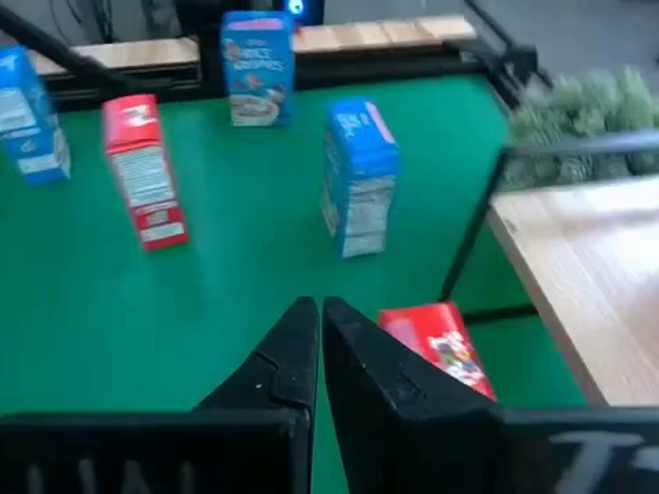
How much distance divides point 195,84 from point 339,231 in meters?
0.338

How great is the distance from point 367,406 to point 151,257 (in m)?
0.384

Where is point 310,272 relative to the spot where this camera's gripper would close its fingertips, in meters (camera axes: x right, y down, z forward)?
(-0.018, 0.005, 0.301)

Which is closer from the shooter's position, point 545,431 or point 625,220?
point 545,431

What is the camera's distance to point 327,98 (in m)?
0.602

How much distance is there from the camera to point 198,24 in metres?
0.510

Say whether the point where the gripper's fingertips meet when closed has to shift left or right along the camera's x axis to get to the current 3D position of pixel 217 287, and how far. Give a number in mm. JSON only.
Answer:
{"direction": "left", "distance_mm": 101}

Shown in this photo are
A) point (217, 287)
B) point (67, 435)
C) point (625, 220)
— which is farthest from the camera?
point (217, 287)

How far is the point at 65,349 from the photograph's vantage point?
347 mm

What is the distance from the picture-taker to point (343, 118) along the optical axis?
0.354 metres

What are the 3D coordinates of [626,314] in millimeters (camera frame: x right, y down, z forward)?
(137, 32, 220)

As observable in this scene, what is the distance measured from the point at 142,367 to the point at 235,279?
0.356 ft

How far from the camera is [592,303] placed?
223mm

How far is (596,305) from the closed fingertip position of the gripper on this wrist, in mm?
170

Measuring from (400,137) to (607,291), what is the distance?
35.7 centimetres

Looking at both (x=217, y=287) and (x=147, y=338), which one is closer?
(x=147, y=338)

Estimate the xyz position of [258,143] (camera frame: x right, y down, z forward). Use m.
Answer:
(-0.086, -0.124, 0.532)

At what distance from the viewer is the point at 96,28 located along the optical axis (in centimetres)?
147.0

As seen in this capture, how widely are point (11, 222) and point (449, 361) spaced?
44.9 centimetres

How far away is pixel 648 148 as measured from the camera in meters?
0.256

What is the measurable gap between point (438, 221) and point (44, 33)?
509 millimetres

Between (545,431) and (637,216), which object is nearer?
(545,431)

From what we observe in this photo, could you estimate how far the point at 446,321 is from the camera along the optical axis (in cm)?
23.9

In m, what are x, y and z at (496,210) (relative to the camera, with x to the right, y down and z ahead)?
(0.093, -0.020, 0.262)

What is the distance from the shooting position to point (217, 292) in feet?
1.282

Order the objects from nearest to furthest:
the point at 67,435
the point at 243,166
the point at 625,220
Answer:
1. the point at 67,435
2. the point at 625,220
3. the point at 243,166

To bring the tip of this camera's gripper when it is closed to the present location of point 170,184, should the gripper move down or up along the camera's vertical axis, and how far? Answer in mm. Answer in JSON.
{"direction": "up", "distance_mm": 72}
